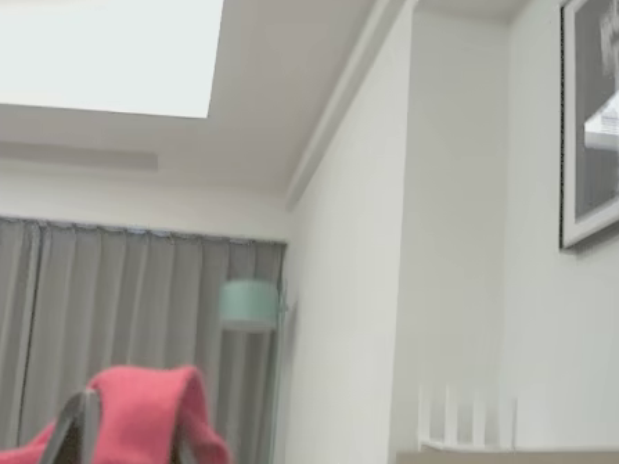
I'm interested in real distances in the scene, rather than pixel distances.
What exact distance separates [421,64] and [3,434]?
8.659 feet

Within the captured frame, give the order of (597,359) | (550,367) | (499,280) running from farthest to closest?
(499,280) → (550,367) → (597,359)

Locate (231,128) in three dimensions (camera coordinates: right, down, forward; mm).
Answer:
(-369, -486, 3350)

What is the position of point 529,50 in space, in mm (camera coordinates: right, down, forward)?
(557, -468, 2157)

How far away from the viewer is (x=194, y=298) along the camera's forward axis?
3.80 m

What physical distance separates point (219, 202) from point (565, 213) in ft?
8.00

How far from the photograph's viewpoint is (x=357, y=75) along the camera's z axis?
2.74 m

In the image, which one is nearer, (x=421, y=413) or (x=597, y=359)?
(x=597, y=359)

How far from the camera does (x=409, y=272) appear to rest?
1994mm

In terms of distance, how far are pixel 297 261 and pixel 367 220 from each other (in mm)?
1198

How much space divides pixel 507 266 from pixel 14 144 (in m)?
2.66

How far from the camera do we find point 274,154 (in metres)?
3.56

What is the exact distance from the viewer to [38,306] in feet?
11.79

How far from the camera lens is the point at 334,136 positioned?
10.171 feet

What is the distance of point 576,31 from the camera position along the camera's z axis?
185.6 centimetres

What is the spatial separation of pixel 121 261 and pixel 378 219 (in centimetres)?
196.8

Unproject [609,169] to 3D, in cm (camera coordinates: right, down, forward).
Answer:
(57.6, -11.1, 160.9)

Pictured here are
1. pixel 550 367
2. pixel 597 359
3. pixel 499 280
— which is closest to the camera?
pixel 597 359

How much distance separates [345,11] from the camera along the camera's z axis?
260.5 cm

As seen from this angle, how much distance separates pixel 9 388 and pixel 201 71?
1.92 metres

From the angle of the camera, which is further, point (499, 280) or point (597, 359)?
point (499, 280)

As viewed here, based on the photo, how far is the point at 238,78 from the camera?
2986mm

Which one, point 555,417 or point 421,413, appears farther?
point 421,413
